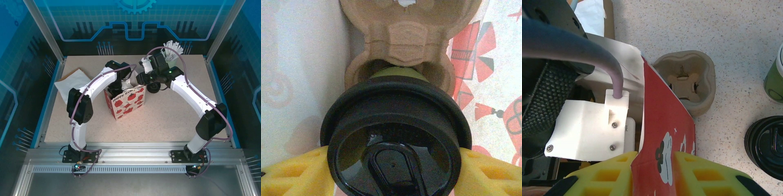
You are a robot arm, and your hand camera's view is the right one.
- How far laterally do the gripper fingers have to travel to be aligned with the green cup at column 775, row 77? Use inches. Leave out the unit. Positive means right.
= 6.9
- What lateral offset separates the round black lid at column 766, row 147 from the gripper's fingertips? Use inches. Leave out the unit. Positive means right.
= 6.6
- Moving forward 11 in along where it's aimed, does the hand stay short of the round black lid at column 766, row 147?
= No
